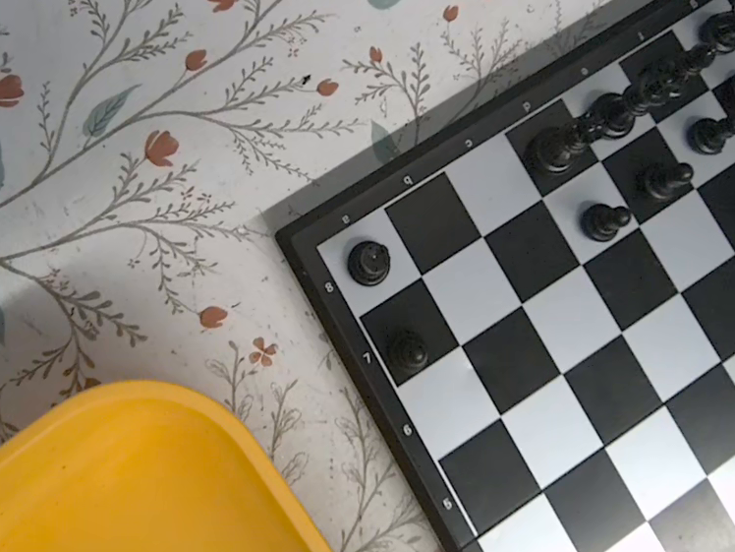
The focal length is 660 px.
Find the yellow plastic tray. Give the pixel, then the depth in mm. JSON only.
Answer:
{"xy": [153, 547], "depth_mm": 277}

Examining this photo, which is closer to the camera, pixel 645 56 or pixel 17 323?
pixel 17 323

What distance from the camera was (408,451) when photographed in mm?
281

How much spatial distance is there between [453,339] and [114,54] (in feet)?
0.63

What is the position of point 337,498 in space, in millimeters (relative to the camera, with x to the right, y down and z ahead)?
(-14, 88, 292)

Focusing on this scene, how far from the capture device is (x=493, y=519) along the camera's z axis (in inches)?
11.17

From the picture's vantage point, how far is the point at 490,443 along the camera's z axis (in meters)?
0.29

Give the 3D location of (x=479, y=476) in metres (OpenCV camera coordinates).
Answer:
(0.045, 0.076, 0.284)

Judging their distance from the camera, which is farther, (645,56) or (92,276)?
(645,56)

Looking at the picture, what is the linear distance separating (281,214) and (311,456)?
9.9 cm

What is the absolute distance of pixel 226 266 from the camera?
292mm

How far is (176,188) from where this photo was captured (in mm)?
291

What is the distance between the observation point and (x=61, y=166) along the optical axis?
284mm

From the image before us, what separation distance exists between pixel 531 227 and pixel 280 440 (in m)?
0.14

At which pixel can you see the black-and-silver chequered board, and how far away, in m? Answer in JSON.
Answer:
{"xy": [711, 343], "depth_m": 0.301}

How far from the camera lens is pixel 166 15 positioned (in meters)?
0.29

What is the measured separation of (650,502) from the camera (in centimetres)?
29.2

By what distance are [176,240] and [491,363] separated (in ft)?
0.48
